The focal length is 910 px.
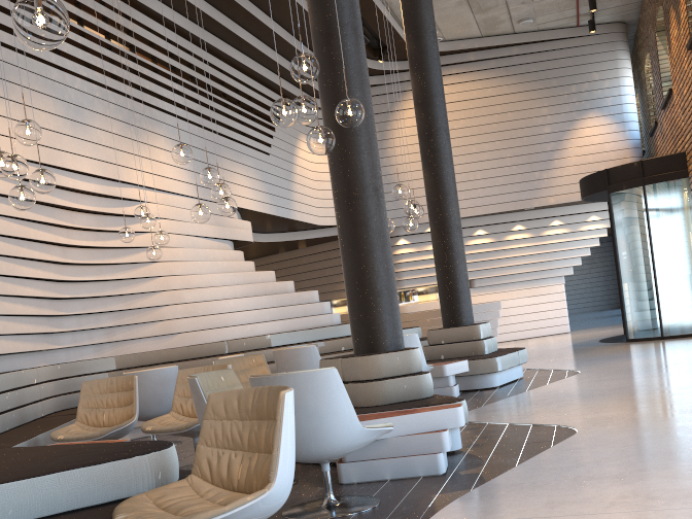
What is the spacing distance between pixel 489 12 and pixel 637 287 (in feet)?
19.6

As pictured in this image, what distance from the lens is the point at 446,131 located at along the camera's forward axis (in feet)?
35.9

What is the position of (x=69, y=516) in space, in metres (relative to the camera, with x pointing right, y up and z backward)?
(-1.06, -0.99, -3.38)

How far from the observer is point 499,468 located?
5273 mm

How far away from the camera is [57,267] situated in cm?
963

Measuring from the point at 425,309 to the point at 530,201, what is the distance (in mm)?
3160

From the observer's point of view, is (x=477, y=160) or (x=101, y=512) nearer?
(x=101, y=512)

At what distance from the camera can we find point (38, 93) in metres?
9.02

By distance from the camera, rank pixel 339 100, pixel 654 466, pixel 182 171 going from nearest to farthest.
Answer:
pixel 654 466, pixel 339 100, pixel 182 171

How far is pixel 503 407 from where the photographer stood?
8.15m

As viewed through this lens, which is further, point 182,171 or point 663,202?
point 663,202

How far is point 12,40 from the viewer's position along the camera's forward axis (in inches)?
344

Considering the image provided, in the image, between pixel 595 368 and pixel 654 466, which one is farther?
pixel 595 368

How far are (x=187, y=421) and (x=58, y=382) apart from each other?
3.76 m

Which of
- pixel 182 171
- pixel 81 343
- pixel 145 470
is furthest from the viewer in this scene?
pixel 182 171

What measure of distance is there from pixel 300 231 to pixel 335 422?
1446cm

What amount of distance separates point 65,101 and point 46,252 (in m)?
1.60

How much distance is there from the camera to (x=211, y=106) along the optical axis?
13543 mm

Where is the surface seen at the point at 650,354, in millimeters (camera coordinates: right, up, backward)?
(3888, -1226, -11709)

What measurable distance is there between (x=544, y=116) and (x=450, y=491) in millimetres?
15074

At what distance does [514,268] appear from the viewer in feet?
65.5

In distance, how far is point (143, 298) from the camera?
1094 centimetres

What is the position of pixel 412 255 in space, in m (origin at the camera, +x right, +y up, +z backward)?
(1.40, 0.06, -19.34)
